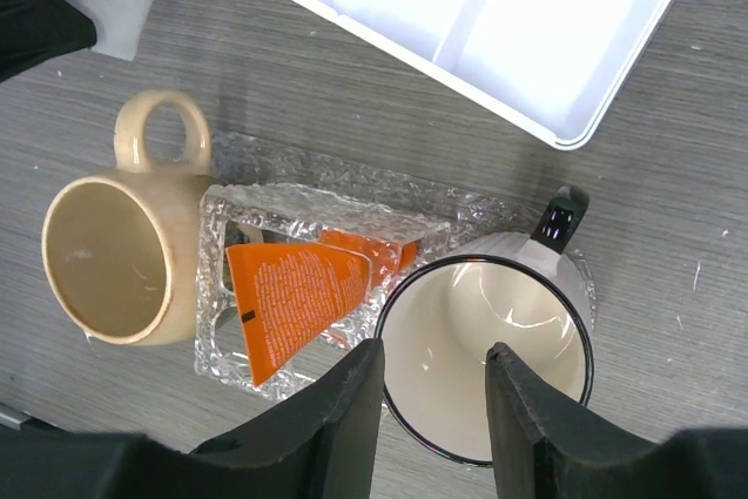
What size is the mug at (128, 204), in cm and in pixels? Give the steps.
True size ≈ 12.8 cm
Edges: (110, 342), (144, 91)
Apparent size = √((144 - 110)² + (342 - 91)²) = 253 px
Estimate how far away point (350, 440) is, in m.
0.09
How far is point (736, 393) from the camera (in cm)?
27.2
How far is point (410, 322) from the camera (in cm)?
22.6
